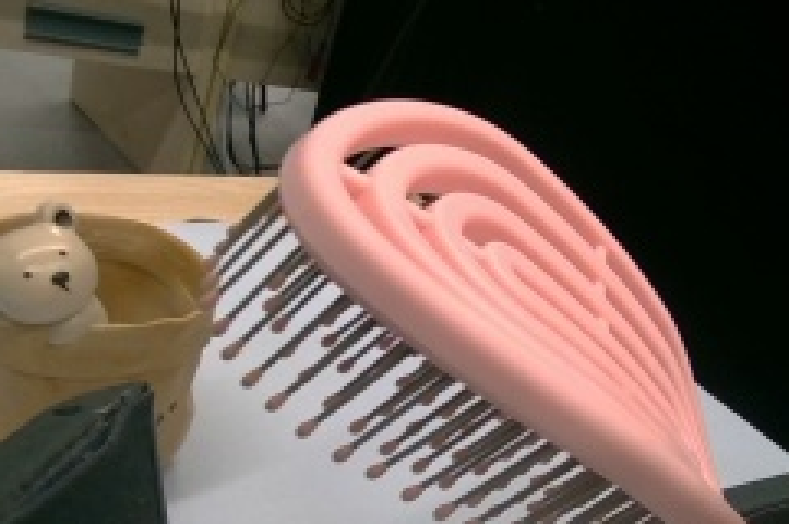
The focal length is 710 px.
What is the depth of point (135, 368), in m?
0.22
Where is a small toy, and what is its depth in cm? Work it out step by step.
Location: (31, 276)
Edges: (4, 236), (68, 342)
Size in pixels = sqrt((68 - 4)**2 + (342 - 236)**2) = 124 px
Actual size ~ 3.2 cm
Depth = focal length * actual size / size in pixels = 710 * 3.2 / 124 = 18.3 cm
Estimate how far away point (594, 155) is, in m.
1.34
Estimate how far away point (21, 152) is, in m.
1.61
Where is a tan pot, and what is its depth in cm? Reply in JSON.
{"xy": [1, 374], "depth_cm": 20.3}
